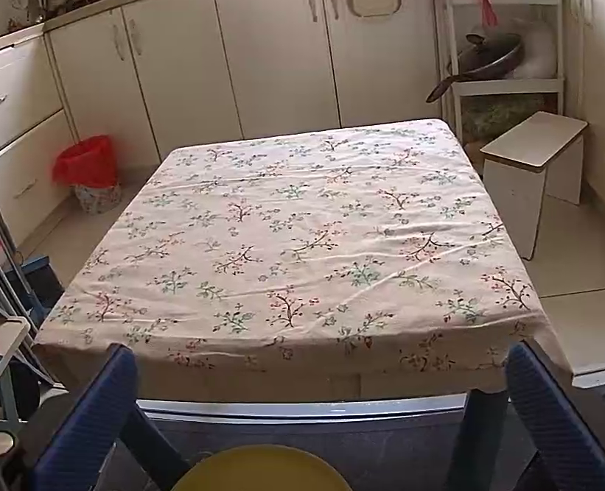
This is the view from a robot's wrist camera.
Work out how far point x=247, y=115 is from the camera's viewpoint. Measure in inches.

Close to 63.3 in.

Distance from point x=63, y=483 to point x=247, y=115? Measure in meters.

~1.631 m

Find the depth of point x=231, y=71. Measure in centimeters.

It's roughly 151.4 cm from the lens.

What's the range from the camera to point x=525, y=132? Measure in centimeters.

Roughly 103.9 cm.

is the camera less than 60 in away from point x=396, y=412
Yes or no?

yes

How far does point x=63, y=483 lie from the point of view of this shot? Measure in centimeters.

I'd say 7.0 cm.

